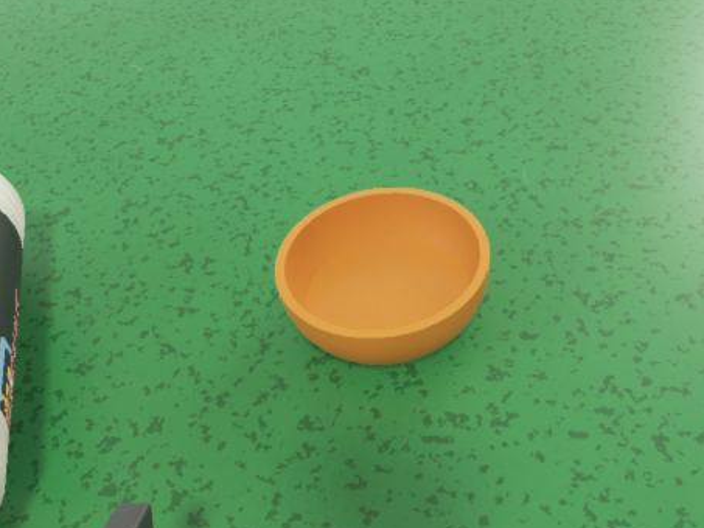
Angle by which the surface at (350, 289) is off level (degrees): 0°
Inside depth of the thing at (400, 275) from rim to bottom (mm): 14 mm
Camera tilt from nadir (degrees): 46°
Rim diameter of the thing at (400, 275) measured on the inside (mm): 50 mm
